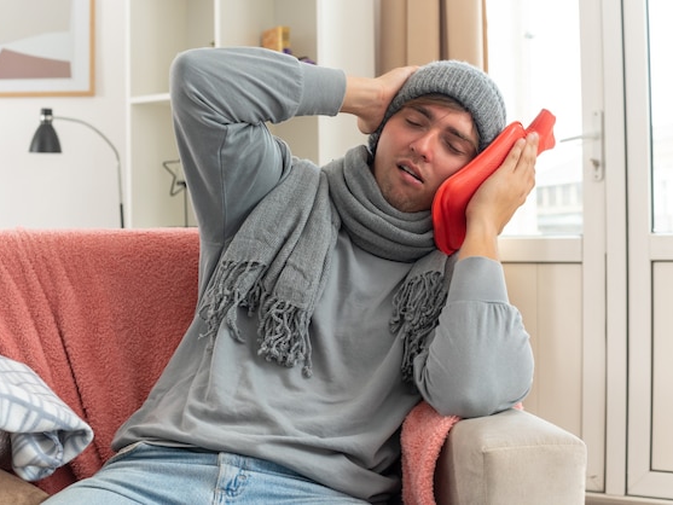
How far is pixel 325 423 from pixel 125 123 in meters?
2.26

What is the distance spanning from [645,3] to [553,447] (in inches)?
60.1

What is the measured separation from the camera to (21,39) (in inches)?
132

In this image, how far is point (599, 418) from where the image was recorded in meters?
2.32

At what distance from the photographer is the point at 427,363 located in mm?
1365

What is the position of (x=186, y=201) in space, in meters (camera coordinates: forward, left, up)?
(3.13, 0.54, 0.18)

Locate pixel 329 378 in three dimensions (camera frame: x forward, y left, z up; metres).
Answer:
(1.44, 0.01, -0.21)

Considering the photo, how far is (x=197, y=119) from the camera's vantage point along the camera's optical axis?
4.65 ft

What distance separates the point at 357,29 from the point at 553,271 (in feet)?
3.05

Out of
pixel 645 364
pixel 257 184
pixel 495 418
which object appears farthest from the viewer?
pixel 645 364

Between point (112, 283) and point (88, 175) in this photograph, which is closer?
point (112, 283)

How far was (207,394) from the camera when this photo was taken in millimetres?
1379

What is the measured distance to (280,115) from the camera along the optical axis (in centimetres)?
149

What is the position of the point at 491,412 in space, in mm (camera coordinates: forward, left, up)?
(1302, -230, -239)

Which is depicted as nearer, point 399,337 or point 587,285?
point 399,337

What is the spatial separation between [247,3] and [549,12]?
97cm

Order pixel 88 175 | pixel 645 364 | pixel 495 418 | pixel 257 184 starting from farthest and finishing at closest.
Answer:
pixel 88 175, pixel 645 364, pixel 257 184, pixel 495 418

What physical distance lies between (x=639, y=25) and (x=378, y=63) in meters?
0.79

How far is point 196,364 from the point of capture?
1484mm

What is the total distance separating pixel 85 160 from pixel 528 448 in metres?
2.61

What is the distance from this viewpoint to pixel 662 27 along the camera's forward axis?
2.28 m

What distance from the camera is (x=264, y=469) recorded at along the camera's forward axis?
1.30 m

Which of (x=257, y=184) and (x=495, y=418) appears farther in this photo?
(x=257, y=184)
